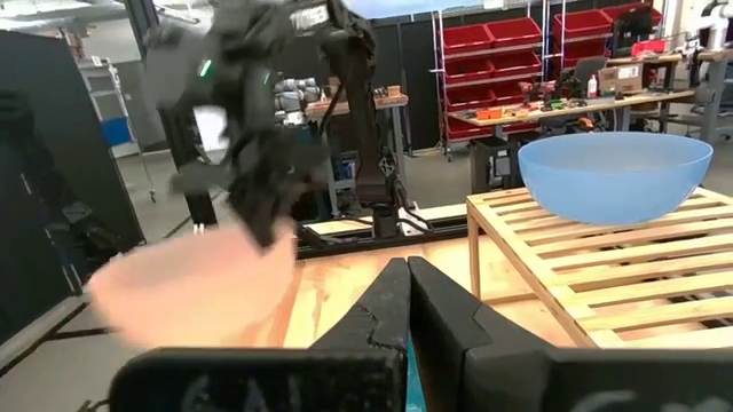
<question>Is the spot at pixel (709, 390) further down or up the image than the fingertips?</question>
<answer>down</answer>
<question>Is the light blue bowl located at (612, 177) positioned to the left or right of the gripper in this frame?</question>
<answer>right</answer>
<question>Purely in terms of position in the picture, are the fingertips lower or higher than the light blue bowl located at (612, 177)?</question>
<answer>lower</answer>
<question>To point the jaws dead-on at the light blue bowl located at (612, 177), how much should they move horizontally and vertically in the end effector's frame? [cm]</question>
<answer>20.0 cm right and 3.1 cm down</answer>
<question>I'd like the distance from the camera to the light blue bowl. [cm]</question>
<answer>about 31.7 cm</answer>
